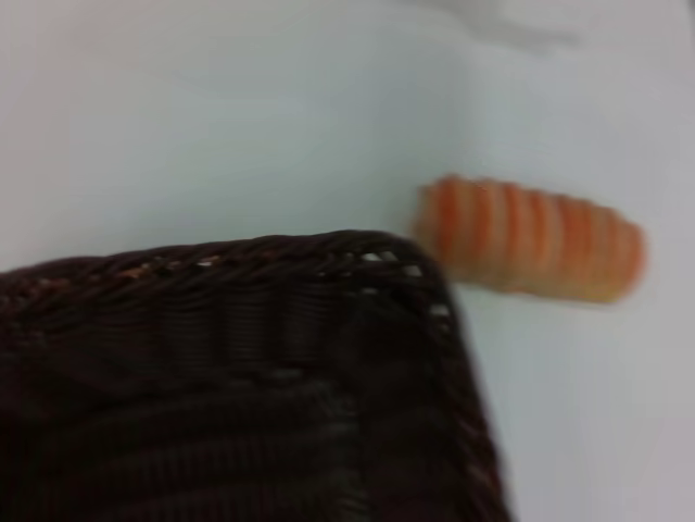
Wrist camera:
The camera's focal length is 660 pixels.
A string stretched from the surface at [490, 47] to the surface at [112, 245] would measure 10.9 inches.
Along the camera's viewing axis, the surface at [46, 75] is 13.7 inches out.
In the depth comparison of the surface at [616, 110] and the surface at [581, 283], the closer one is the surface at [581, 283].
